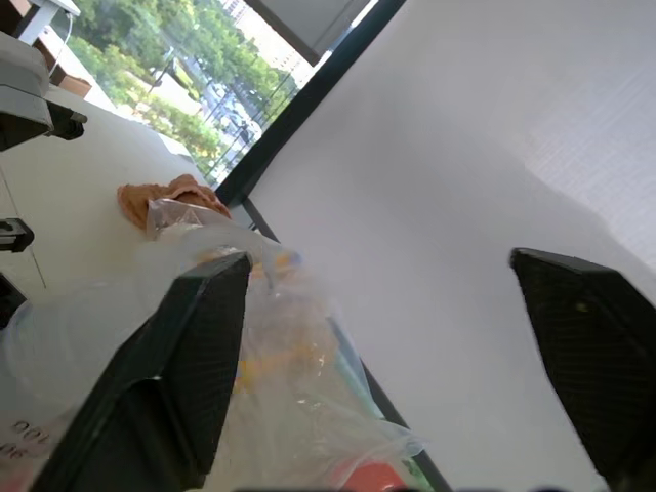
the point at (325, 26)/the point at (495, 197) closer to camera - the point at (495, 197)
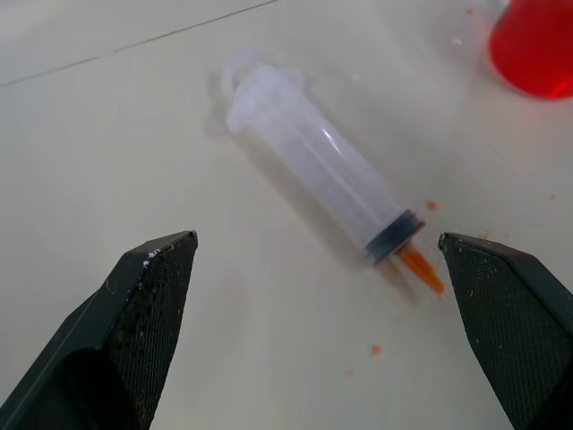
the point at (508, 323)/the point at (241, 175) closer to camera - the point at (508, 323)
